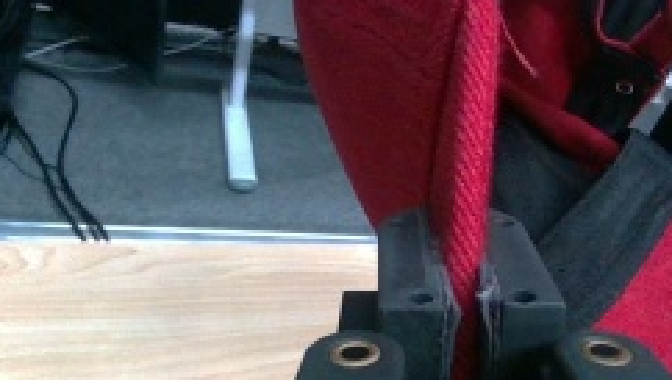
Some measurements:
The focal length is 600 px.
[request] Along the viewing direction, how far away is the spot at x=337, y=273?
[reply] Somewhere near 49.6 cm.
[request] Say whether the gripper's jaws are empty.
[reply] No, there is fabric between them.
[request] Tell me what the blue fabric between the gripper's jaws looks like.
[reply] It's red, not blue, with a ribbed edge.
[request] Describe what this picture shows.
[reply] A black gripper holds an edge of red fabric with dark grey parts over a light wooden surface, with a grey floor, black cables and a pale metal leg behind.
